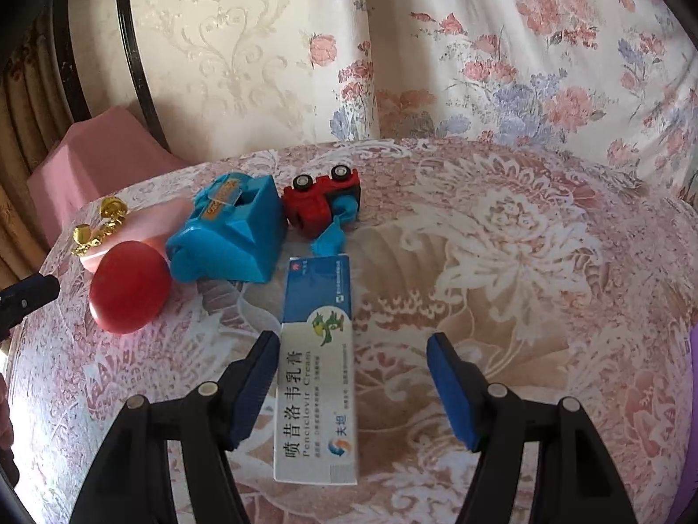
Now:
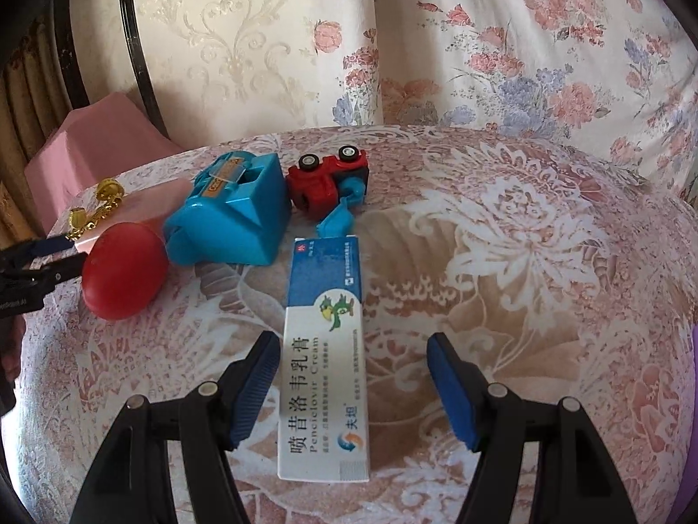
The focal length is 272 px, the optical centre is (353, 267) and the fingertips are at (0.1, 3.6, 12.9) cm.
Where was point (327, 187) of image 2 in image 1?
[320, 206]
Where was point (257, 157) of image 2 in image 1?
[253, 179]
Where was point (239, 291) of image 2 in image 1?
[239, 306]
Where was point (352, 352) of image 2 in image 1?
[341, 364]
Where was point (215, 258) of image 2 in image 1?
[216, 275]
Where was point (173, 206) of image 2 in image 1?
[175, 226]
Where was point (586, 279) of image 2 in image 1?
[577, 287]
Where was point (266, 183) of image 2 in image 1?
[262, 204]
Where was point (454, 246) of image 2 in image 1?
[444, 260]
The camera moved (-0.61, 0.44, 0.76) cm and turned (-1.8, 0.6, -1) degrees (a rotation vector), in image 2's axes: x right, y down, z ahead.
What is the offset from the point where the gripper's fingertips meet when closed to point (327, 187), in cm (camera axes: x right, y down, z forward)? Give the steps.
Match in image 1: (320, 206)
Lens distortion: small
With the camera's turn undone = (320, 206) rotated by (1.8, -0.6, 1) degrees = (318, 196)
Shift in x = 318 - 327 = -9 px, too small to triangulate
Depth ≈ 15.6 cm
Right of the camera ≈ -1.6 cm
Down from the camera ≈ -4.7 cm
From the fingertips = (right, down, depth) - fingertips = (-1.6, -4.7, 15.6) - (0.1, 3.6, 12.9) = (-1.7, -8.3, 2.7) cm
If I closed now, would that point be between the fingertips? no
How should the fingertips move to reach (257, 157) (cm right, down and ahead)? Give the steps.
Match in image 1: (253, 179)
Lens distortion: too large to triangulate
Depth ≈ 14.2 cm
Right of the camera ≈ -5.6 cm
Down from the camera ≈ -6.3 cm
From the fingertips = (right, down, depth) - fingertips = (-5.6, -6.3, 14.2) - (0.1, 3.6, 12.9) = (-5.7, -9.9, 1.3) cm
If I closed now, would that point be between the fingertips? no
